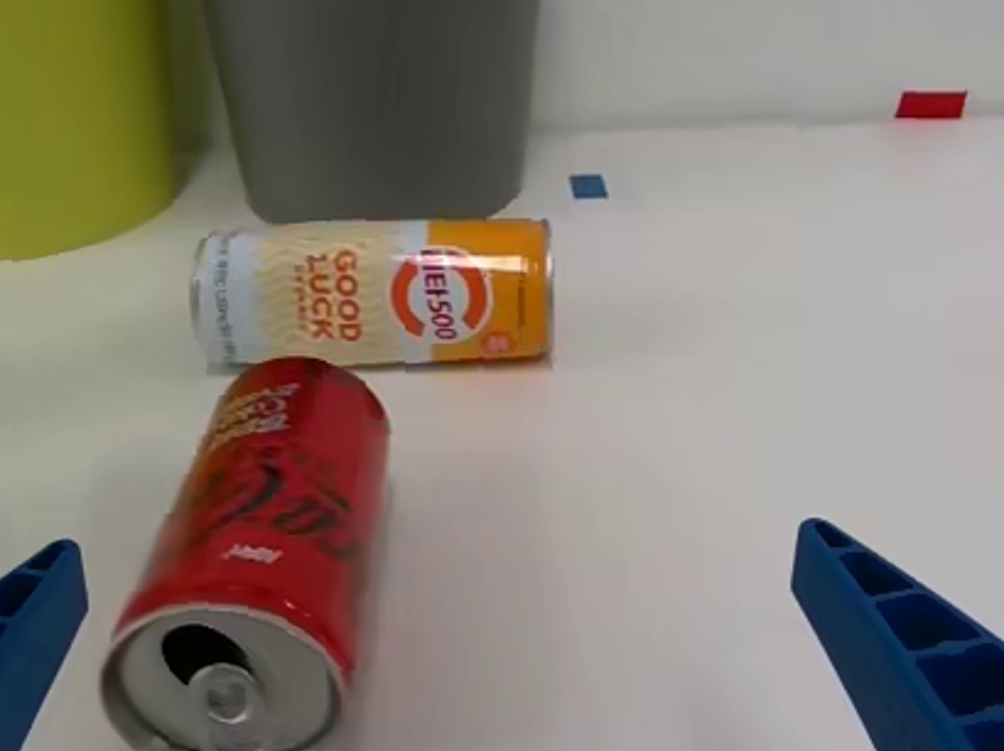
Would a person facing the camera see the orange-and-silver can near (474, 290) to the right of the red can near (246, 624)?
no
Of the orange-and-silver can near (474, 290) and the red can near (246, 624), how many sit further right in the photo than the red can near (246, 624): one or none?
one
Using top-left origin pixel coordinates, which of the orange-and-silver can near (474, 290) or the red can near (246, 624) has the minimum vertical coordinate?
the orange-and-silver can
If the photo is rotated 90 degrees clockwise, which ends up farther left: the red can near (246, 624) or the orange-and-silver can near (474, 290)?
the red can
